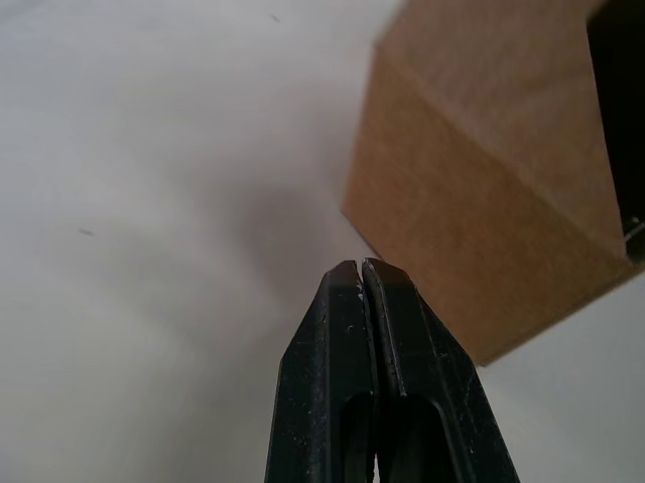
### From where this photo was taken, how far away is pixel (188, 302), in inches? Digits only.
4.5

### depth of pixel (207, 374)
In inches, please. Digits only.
4.0

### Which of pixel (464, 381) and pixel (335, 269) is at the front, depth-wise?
pixel (464, 381)

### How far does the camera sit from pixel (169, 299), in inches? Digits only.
4.5

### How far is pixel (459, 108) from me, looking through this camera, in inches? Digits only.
2.9

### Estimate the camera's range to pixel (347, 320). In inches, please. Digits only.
2.7

